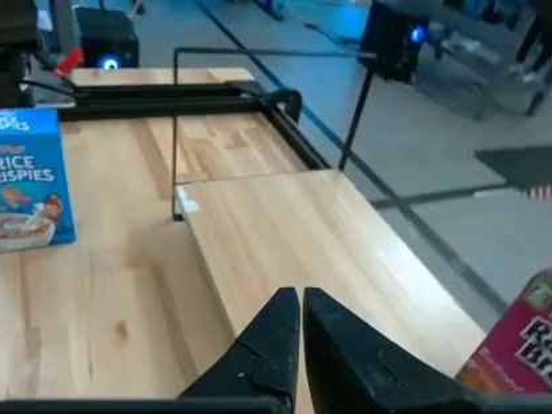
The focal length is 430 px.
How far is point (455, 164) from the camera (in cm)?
252.4
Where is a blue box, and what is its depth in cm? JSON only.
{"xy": [5, 139], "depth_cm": 33.3}
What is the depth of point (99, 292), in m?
0.379
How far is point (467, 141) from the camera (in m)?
2.779
